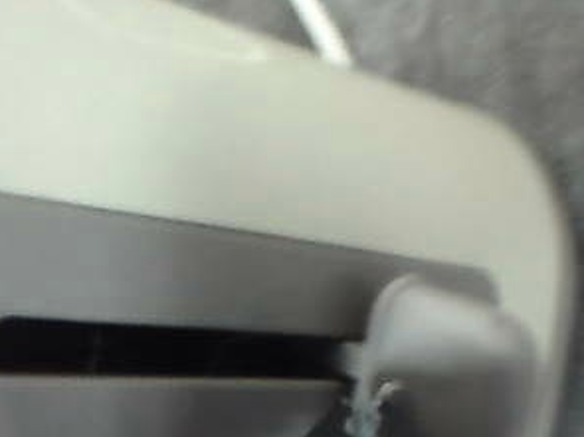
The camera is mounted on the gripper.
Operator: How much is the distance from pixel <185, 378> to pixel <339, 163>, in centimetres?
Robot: I'd say 4.5 centimetres.
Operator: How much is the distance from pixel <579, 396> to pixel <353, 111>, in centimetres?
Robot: I'd say 9.3 centimetres.
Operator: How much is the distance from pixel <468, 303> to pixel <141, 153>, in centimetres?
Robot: I'd say 5.7 centimetres.
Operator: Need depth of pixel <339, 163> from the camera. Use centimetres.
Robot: Looks like 14.6 centimetres.
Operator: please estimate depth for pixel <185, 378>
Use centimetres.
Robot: About 12.2 centimetres from the camera.
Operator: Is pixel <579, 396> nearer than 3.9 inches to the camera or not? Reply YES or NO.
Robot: NO.
